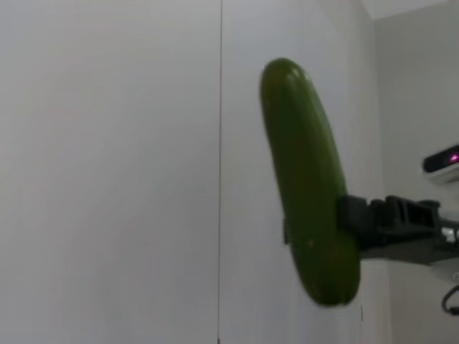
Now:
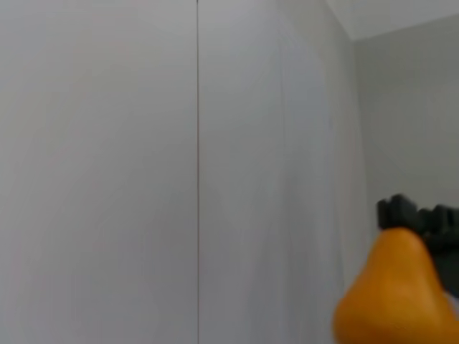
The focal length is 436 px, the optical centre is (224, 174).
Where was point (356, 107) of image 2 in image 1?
[375, 87]
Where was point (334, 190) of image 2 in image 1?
[351, 171]
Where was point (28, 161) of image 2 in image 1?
[59, 136]
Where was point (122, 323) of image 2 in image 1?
[147, 296]
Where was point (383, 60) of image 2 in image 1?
[404, 39]
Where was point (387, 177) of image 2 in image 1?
[404, 159]
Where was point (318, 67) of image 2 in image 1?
[338, 46]
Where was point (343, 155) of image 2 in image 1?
[361, 136]
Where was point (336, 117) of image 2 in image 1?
[355, 97]
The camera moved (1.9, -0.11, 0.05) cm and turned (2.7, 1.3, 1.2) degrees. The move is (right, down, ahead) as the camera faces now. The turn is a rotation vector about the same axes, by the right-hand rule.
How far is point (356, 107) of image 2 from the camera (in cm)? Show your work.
Match in image 1: (375, 87)
Lens distortion: small
Corrected for the turn = (375, 87) rotated by (-2.7, -1.3, -1.2) degrees = (361, 106)
Disparity in x = 361 − 356 = 5 px, too small to triangulate
Depth ≈ 171.9 cm
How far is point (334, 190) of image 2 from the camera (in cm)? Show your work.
Match in image 1: (351, 171)
Lens distortion: small
Corrected for the turn = (351, 171) rotated by (-2.7, -1.3, -1.2) degrees = (341, 189)
Disparity in x = 341 − 334 = 7 px, too small to triangulate
Depth ≈ 130.3 cm
